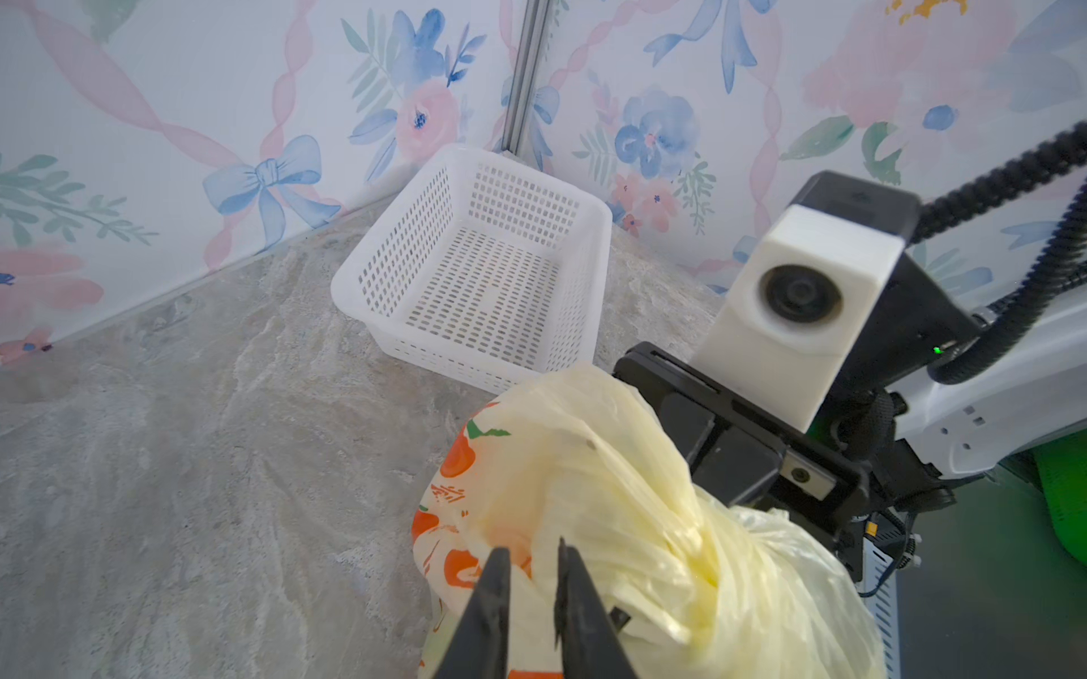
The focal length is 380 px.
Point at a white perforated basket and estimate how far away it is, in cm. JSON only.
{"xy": [470, 279], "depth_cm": 54.5}
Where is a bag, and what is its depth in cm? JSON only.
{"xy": [737, 597], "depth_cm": 9.4}
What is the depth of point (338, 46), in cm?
45.3
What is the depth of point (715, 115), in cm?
60.9
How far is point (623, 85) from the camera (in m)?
0.658
